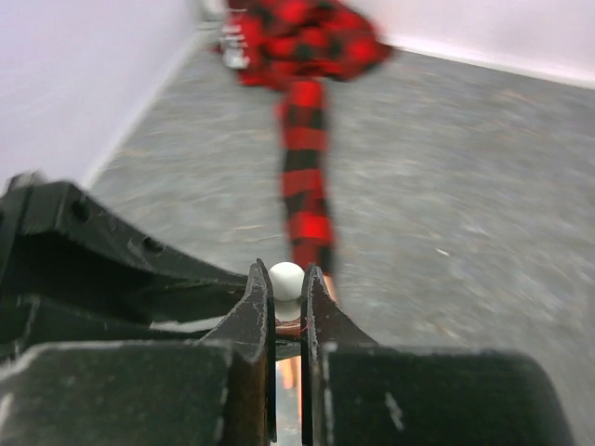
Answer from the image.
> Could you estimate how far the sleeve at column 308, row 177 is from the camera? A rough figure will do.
53 cm
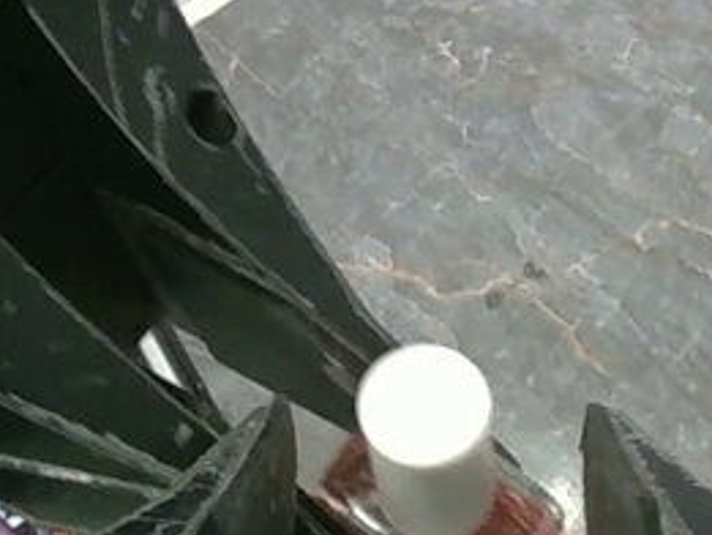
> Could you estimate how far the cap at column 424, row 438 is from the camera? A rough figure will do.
12 cm
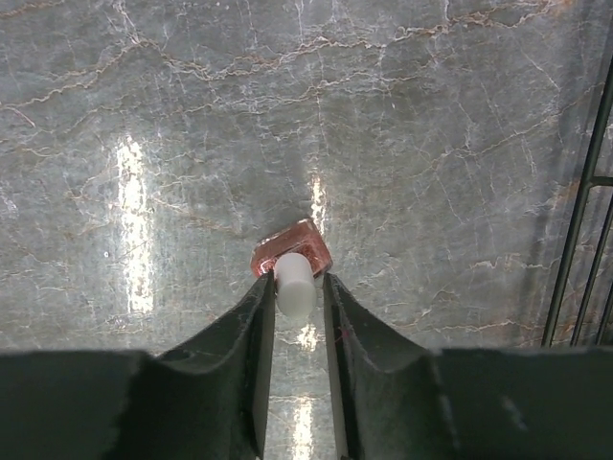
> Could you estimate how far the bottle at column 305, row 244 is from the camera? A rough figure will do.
17 cm
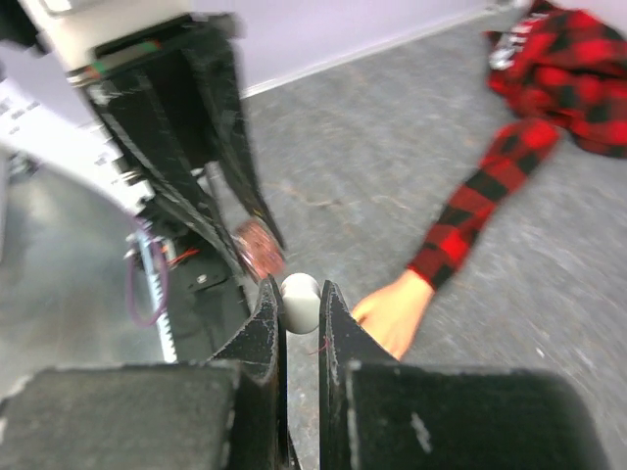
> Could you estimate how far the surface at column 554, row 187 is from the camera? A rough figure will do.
61 cm
